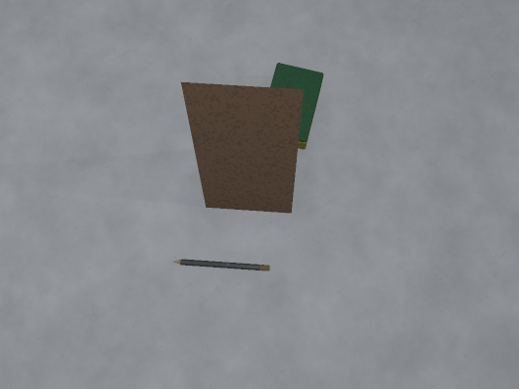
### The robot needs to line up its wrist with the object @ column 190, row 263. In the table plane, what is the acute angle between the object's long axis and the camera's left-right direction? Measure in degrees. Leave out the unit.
4

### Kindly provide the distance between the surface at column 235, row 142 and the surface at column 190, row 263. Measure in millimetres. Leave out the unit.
172

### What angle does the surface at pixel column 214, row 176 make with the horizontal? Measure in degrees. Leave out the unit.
67

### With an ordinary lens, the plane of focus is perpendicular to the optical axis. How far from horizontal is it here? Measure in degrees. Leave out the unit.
12

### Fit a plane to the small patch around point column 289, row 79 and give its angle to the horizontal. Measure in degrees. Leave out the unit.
0

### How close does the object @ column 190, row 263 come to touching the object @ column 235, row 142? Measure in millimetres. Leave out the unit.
67

